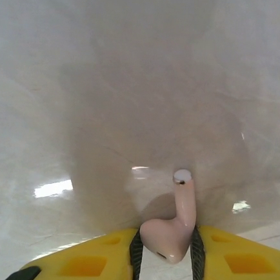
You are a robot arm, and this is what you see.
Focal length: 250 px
closer to camera (point (88, 217) vs point (153, 113)) = point (153, 113)
viewer distance to the pale pink earbud @ (175, 229) = 8.3 cm
depth of point (230, 164) = 7.5 cm
distance camera to point (216, 113) = 6.6 cm
point (209, 254) depth estimate = 6.6 cm
lens-to-point (249, 140) distance = 7.0 cm
